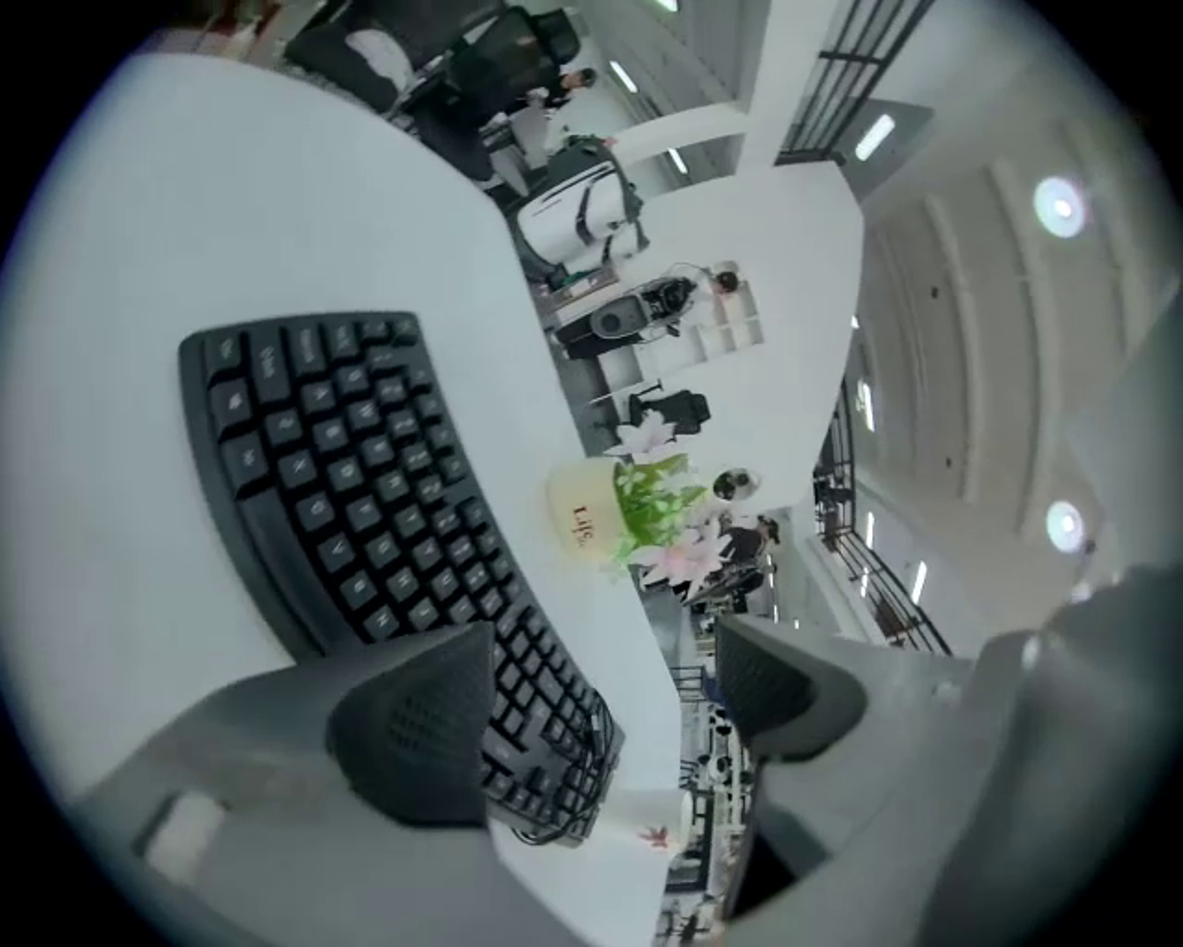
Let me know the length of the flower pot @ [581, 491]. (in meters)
My estimate is 0.111 m.
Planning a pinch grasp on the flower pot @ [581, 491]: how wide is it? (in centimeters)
Looks like 7.2 cm.
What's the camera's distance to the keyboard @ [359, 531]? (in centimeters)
Roughly 11.0 cm.
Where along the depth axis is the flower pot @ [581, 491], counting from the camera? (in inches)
It's roughly 11.4 in from the lens.
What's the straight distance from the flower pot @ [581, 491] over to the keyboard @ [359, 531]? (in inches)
Around 8.1 in.
